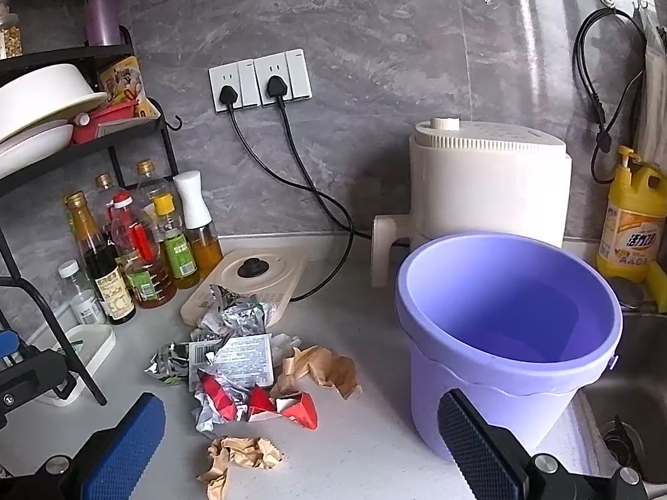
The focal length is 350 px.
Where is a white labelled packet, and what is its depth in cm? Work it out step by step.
Location: (244, 358)
Edge pixels: (212, 365), (272, 359)
Apparent size = sqrt((272 - 212)^2 + (365 - 359)^2) = 60 px
Real size ≈ 7.4 cm
Distance = focal length * real size / apparent size = 350 * 7.4 / 60 = 43.2 cm
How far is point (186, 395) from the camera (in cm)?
41.4
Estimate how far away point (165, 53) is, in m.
0.500
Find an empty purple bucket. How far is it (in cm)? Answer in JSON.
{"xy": [508, 336], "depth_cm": 33.8}
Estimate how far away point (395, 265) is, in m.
0.536
